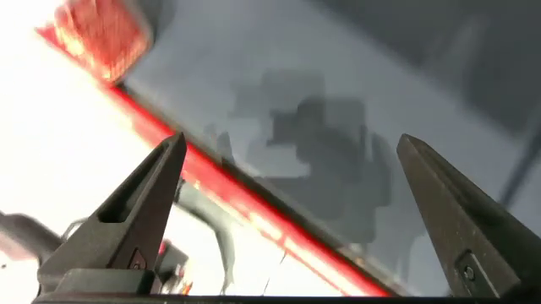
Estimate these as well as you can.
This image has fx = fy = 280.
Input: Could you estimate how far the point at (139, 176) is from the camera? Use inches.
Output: 3.6 in
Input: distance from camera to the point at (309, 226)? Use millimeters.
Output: 181 mm
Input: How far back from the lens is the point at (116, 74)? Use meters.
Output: 0.191 m
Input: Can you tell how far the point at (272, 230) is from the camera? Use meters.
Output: 0.180 m
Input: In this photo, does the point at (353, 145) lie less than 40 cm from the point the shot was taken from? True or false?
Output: true
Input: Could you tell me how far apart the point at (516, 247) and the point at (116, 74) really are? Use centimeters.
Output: 22.2 cm
